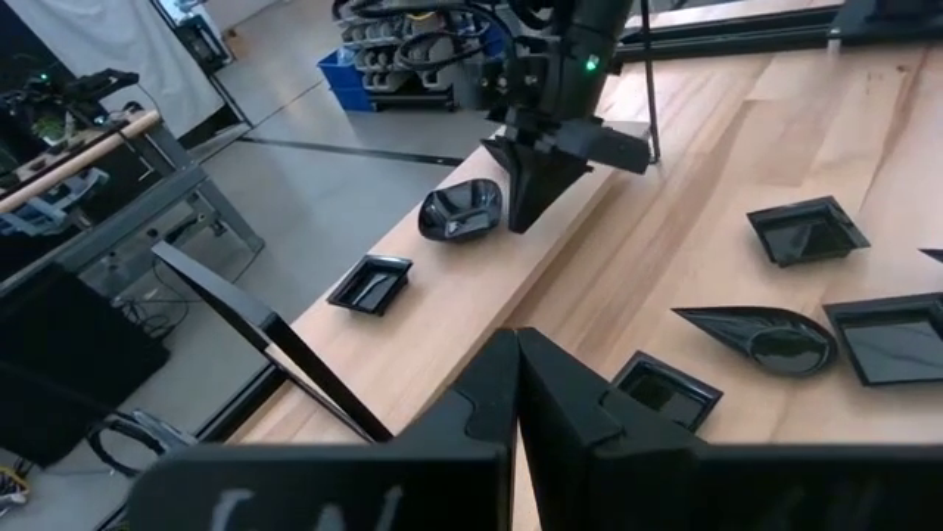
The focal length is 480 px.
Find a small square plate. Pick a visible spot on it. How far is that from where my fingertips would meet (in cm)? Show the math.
Where the fingertips would meet: at (519, 353), depth ≈ 11.0 cm
Small square plate: at (650, 381), depth ≈ 32.3 cm
Ahead = object depth - fingertip depth = 32.3 - 11.0 = 21.3 cm
Right of the fingertips ≈ 10.9 cm
Down from the fingertips ≈ 5.6 cm
Total distance = √(ahead² + right² + down²) = √(21.3² + 10.9² + 5.6²) = 24.6 cm
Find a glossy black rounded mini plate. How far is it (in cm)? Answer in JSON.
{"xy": [460, 211], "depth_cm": 47.0}
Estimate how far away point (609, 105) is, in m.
0.65
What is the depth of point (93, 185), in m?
2.19
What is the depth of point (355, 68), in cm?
341.8
